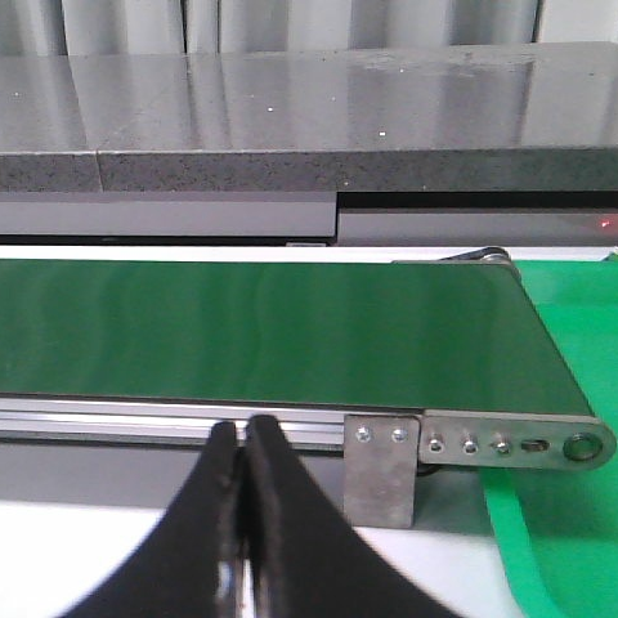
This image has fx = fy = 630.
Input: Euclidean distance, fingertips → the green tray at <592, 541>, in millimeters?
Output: 261
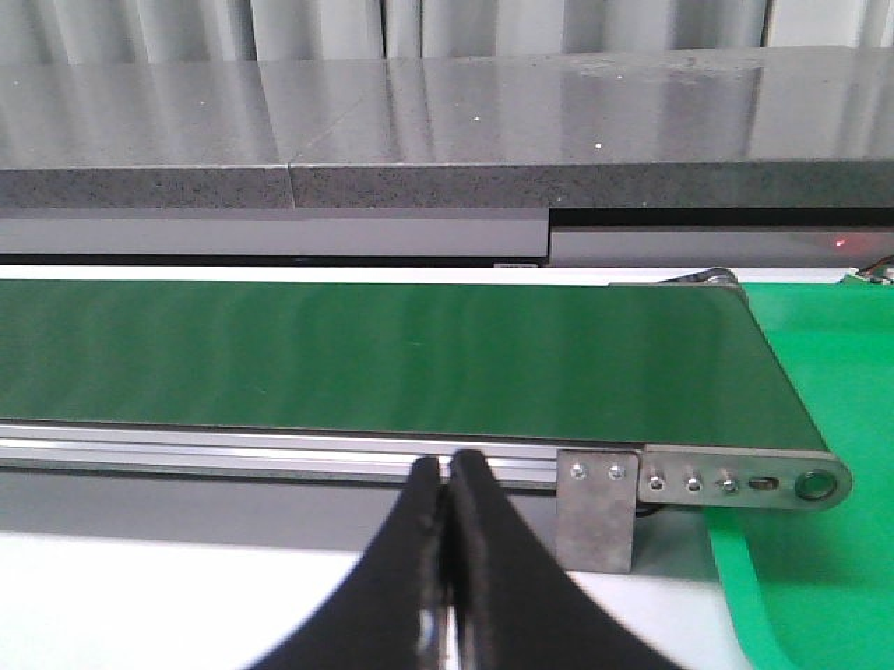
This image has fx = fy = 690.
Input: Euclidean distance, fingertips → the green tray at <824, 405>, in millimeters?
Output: 380
